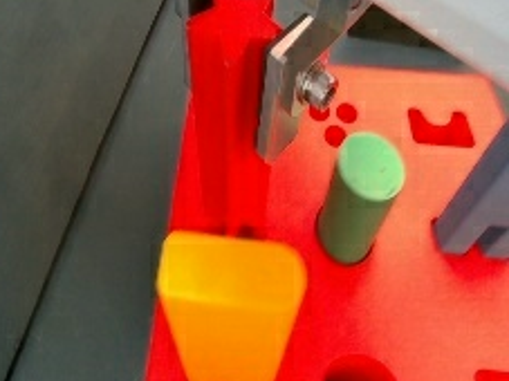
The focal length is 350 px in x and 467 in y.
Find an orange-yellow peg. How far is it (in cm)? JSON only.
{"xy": [232, 305], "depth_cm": 9.4}
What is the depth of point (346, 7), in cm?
10.5
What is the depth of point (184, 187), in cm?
23.2
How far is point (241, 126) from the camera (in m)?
0.131
